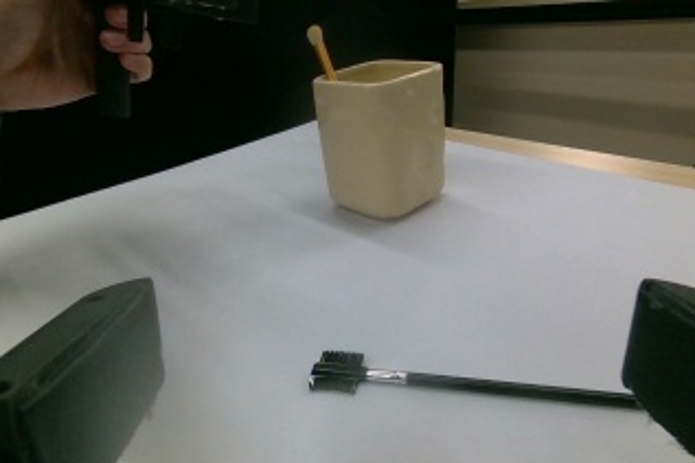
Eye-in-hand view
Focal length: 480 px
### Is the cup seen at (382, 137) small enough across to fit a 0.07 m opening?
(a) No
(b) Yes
a

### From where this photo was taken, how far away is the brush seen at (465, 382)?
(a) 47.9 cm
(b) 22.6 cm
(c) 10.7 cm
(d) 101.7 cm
b

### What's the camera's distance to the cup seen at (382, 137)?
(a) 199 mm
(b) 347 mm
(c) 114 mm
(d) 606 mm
b

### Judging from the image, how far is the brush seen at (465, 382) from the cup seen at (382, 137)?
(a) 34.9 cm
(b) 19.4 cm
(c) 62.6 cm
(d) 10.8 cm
b

